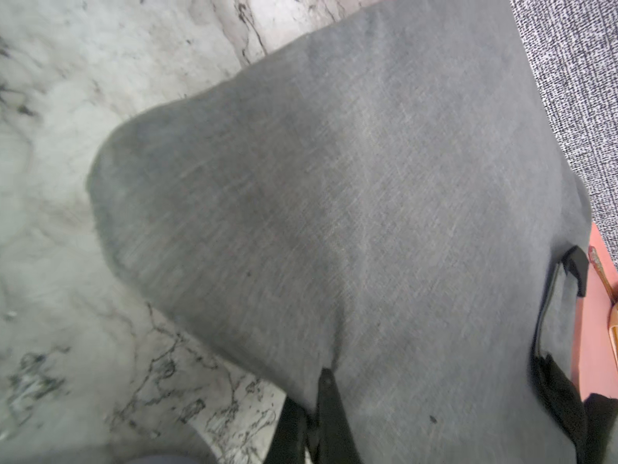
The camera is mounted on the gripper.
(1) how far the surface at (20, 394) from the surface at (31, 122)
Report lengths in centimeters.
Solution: 7.4
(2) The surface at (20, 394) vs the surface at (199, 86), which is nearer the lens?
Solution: surface at (20, 394)
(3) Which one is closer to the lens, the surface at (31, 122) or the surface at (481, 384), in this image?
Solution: surface at (31, 122)
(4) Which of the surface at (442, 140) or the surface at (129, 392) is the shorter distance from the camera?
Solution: surface at (129, 392)
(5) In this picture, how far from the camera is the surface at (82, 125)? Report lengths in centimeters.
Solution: 8.3
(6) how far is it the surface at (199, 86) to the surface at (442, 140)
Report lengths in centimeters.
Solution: 13.2
